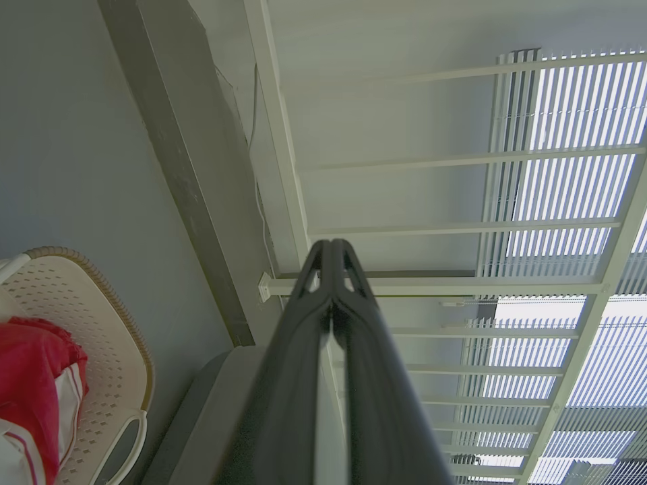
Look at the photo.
Input: Is the surface at x=69, y=271 nearer the camera than the surface at x=365, y=186 is? Yes or no?
Output: Yes
Input: Which is closer to the camera if you compare the surface at x=257, y=40 and the surface at x=458, y=67?
Output: Pretty sure it's the surface at x=257, y=40.
Input: What is the true 3D distance from the surface at x=69, y=271 to the surface at x=595, y=263?
Output: Just about 46.7 inches.
Input: What's the extra depth of the surface at x=301, y=217 beyond the surface at x=188, y=61?
Output: Close to 7.4 inches.
Input: If I'm looking through this camera, how far away is the surface at x=595, y=263?
Output: Around 36.1 inches.
